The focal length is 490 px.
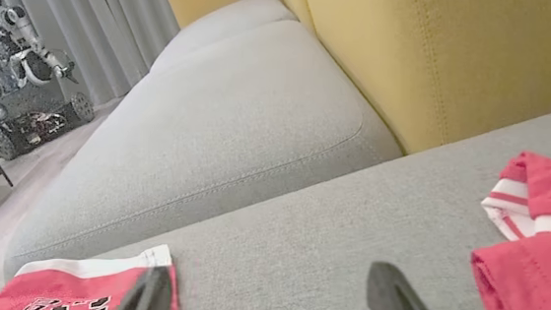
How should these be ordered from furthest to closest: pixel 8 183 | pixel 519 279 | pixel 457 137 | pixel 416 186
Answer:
pixel 8 183
pixel 457 137
pixel 416 186
pixel 519 279

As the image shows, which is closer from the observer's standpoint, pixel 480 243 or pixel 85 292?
pixel 480 243

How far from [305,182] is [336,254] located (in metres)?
0.297

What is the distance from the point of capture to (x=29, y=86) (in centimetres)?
326.4

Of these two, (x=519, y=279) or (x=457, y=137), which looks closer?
(x=519, y=279)

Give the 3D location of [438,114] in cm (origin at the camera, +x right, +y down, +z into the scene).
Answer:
(17.4, -4.2, 54.1)

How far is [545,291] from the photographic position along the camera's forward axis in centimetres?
17.8

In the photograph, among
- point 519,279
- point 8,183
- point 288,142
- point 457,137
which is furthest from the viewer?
point 8,183

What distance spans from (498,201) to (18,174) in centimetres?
283.5

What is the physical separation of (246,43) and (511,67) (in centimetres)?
86.1

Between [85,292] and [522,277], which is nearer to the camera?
[522,277]

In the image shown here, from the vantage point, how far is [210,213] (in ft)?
1.940

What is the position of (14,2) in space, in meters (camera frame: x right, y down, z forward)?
(-1.785, -1.033, 3.477)

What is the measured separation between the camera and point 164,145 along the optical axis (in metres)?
0.711

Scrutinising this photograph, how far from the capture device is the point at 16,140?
314.4 cm

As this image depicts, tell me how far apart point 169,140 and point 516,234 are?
0.553 metres

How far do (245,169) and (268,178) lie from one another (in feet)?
0.104

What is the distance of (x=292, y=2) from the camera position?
6.201 feet

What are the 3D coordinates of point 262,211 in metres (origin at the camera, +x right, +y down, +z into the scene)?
(-0.011, 0.046, 0.396)

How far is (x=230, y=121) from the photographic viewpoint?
0.703 m

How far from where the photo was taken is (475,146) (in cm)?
38.2

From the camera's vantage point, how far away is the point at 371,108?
687mm

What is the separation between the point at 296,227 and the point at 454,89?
271mm
